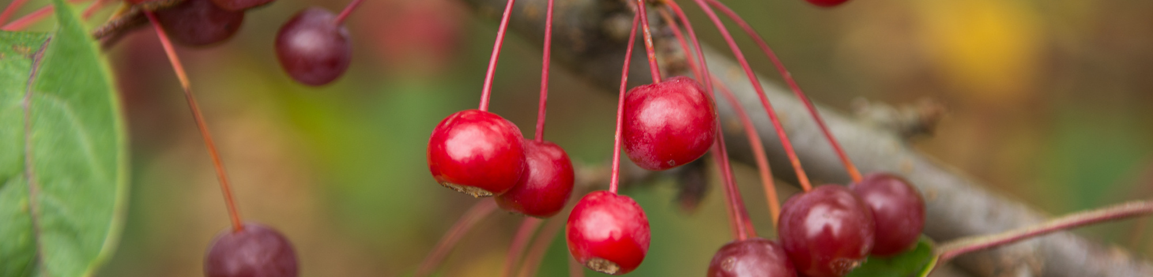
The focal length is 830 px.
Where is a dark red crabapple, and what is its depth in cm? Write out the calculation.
Location: (476, 153)
Edge pixels: (429, 144), (523, 161)
Span in the image = √((523 - 429)² + (161 - 144)²) = 96 px
Actual span ≈ 1.1 cm
Distance from the camera = focal length × actual span / span in the image = 830 × 1.1 / 96 = 9.5 cm
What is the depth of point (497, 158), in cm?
9.4
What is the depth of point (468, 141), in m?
0.094
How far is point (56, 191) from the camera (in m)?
0.089
